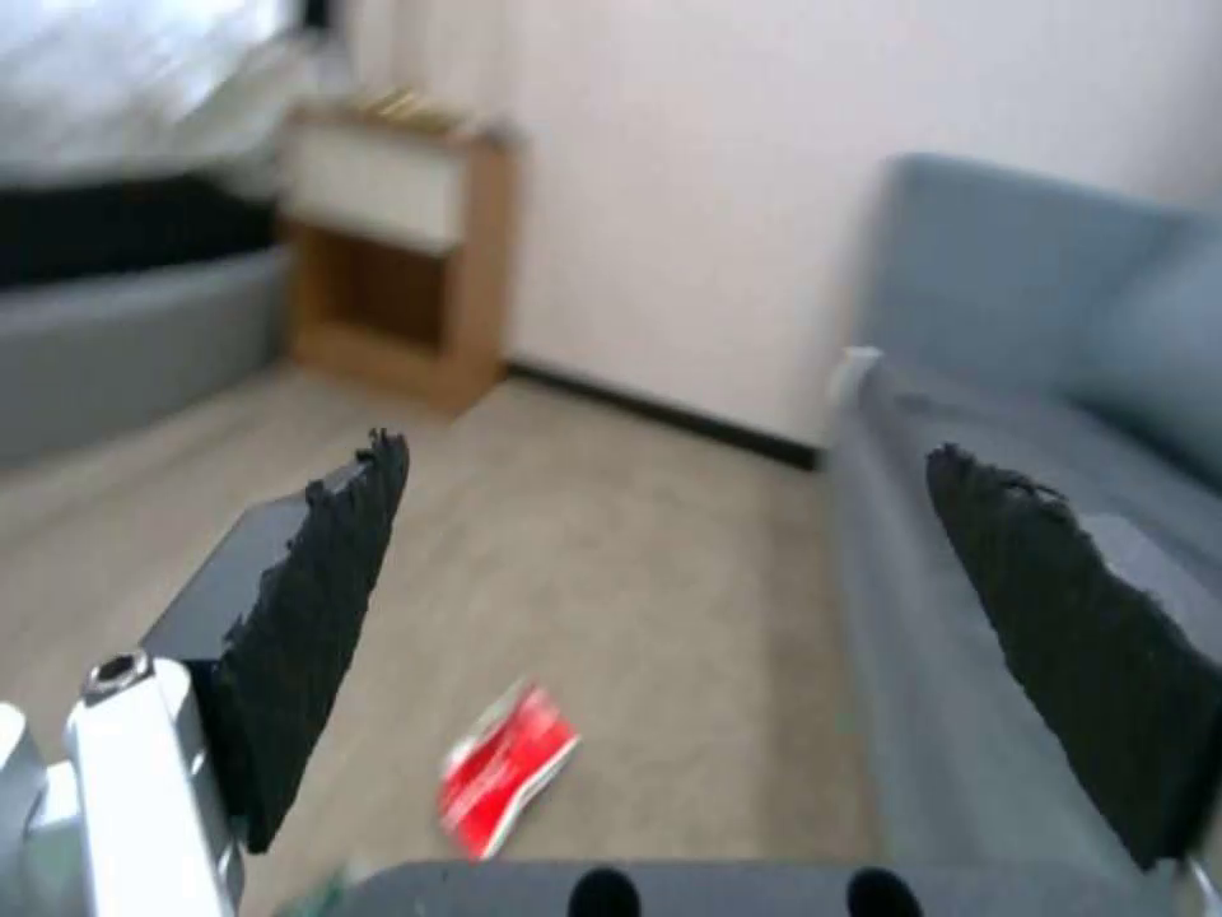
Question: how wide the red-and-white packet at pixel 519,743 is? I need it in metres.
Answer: Measured across, the red-and-white packet at pixel 519,743 comes to 0.096m.

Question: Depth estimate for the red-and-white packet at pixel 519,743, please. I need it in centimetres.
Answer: From the viewpoint of this photo, the red-and-white packet at pixel 519,743 is 64.9cm away.

